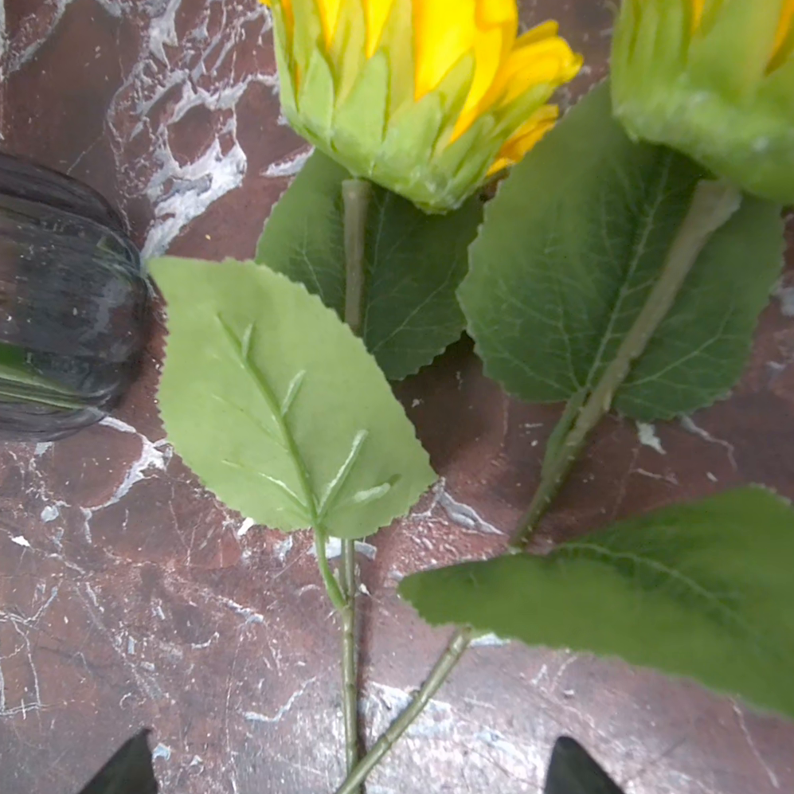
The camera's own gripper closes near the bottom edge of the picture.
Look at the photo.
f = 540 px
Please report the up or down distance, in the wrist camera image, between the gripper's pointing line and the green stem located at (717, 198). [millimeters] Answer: 83 mm up.
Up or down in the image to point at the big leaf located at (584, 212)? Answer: Up.
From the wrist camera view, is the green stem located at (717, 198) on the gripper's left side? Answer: No.
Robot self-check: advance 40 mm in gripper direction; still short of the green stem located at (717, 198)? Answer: Yes.
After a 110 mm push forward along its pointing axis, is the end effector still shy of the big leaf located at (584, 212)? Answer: No.
